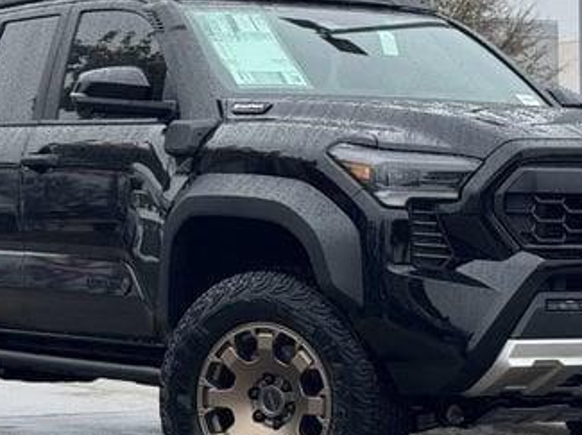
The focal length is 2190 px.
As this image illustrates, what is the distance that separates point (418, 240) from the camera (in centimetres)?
723

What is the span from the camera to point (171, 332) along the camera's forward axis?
26.6 ft

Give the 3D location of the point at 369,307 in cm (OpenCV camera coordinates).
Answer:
(26, 30, 728)

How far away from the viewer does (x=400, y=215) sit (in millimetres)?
7236

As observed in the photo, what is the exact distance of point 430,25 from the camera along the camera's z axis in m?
9.37

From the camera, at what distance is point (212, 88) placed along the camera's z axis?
8.20m

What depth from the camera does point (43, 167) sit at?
877 centimetres

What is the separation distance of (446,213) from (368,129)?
469mm

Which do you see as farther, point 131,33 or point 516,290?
point 131,33

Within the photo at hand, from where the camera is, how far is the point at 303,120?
25.3 feet

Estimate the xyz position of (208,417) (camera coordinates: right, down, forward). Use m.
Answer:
(-0.29, 0.70, 7.70)

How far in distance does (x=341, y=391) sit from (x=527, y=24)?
3187 cm

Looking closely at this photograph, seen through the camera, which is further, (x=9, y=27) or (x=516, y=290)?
(x=9, y=27)

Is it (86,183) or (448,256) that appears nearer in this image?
(448,256)

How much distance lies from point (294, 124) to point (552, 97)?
1.89 metres

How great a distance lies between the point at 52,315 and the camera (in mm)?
8772

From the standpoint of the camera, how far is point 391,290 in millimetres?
7223

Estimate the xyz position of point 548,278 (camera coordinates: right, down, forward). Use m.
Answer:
(0.84, 0.20, 7.19)

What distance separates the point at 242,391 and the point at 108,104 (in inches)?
50.7

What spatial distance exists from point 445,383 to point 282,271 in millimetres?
865

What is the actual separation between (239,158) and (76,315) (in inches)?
48.3
